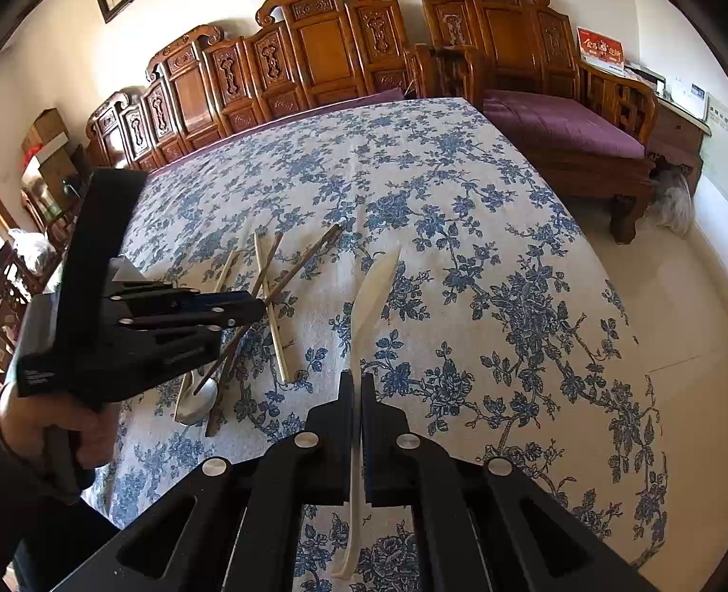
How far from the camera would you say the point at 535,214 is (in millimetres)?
259

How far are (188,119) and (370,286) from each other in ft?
5.334

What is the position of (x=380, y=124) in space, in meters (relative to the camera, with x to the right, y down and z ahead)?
(0.033, -0.322, 0.484)

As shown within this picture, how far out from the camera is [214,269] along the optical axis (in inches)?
11.94

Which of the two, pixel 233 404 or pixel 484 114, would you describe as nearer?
pixel 233 404

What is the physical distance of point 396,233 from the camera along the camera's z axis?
27.4 cm

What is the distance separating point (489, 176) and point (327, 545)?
0.388 metres

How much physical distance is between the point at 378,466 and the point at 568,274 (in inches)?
9.00

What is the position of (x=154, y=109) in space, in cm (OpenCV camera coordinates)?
(-115.0, -106.3, 107.1)

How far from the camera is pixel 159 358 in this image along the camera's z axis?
108 mm

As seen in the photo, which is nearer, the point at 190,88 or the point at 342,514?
the point at 342,514

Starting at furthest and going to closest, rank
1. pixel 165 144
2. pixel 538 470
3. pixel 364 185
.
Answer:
1. pixel 165 144
2. pixel 364 185
3. pixel 538 470

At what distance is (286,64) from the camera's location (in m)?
0.979

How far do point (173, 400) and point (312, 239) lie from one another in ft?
0.679

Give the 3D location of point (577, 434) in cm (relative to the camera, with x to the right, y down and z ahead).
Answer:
(13.6, 8.4, 13.3)

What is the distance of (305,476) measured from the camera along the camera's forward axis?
67 millimetres

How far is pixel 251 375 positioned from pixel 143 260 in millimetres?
337

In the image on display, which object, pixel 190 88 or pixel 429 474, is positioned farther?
pixel 190 88

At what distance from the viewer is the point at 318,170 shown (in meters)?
0.398

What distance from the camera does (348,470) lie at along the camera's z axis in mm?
71

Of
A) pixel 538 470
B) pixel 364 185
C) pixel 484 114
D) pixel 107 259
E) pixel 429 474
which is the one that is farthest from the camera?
pixel 484 114

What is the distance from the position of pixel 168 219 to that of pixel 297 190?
0.263 metres

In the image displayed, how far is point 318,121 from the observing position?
0.578 metres
